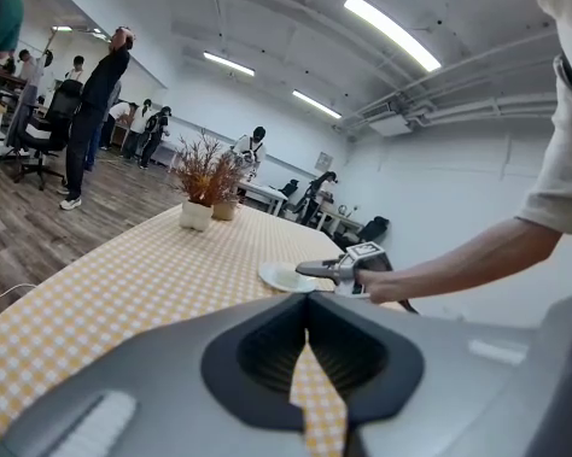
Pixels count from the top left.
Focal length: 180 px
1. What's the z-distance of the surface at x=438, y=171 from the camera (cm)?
219.7 centimeters
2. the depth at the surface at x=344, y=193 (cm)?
475.0 centimeters
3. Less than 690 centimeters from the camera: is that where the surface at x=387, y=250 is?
yes
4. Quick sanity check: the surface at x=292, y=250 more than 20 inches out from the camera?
yes
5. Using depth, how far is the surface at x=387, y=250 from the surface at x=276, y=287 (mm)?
3013 millimeters
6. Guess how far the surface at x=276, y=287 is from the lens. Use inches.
16.6 inches
